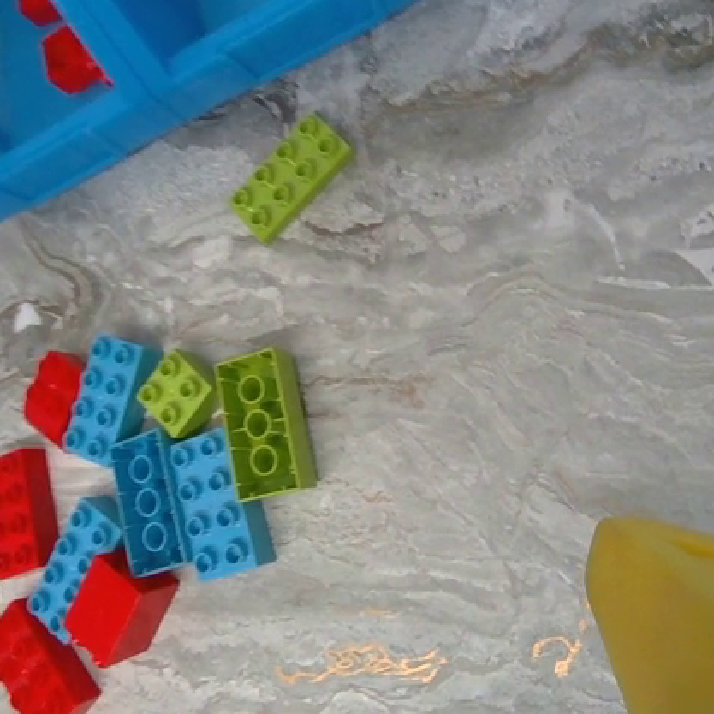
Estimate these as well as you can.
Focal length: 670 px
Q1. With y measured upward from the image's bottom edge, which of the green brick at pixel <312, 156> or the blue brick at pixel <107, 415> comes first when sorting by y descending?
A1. The green brick

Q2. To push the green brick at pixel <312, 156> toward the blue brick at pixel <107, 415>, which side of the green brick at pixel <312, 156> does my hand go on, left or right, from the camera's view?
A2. Right

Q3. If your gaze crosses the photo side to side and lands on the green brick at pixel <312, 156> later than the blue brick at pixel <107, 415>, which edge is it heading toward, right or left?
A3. Right

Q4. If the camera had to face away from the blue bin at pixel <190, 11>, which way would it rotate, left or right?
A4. Right

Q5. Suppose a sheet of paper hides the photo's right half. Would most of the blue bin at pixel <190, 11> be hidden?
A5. No

